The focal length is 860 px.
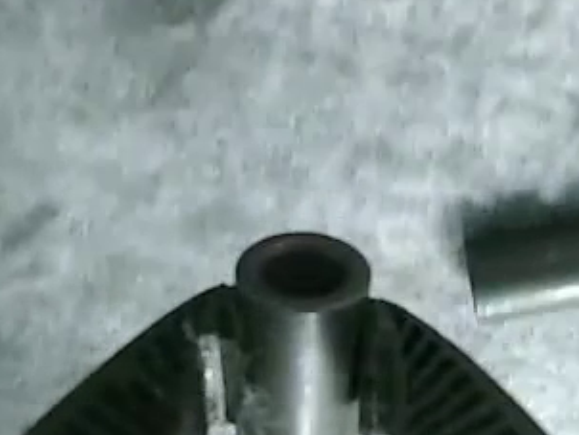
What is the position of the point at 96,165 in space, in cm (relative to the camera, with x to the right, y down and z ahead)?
(-4.0, -1.1, 18.1)

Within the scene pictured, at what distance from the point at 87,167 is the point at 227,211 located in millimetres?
30

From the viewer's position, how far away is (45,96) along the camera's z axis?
17.4cm

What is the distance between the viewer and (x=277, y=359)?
0.112 metres

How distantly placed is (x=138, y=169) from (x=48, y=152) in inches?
0.73

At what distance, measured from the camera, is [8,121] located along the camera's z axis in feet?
0.581

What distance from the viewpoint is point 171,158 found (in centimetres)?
17.8

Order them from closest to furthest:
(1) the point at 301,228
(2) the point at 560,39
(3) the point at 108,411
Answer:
(3) the point at 108,411
(2) the point at 560,39
(1) the point at 301,228

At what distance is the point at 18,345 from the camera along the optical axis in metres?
0.208

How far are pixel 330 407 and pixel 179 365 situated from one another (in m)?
0.021

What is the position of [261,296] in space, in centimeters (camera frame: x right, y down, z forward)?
(-0.3, 1.0, 11.1)

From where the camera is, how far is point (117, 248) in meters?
0.191

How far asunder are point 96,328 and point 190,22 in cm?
7.9

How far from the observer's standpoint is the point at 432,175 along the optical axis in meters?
0.176

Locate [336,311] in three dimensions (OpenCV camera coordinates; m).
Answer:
(0.006, 0.012, 0.110)

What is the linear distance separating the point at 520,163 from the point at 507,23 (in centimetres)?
3.0

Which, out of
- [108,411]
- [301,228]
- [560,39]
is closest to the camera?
[108,411]

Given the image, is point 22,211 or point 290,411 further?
point 22,211

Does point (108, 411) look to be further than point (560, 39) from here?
No

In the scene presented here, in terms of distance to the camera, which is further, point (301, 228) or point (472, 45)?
point (301, 228)

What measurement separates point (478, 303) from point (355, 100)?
0.159 ft

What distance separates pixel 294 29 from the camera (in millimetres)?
162

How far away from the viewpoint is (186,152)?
0.177 meters
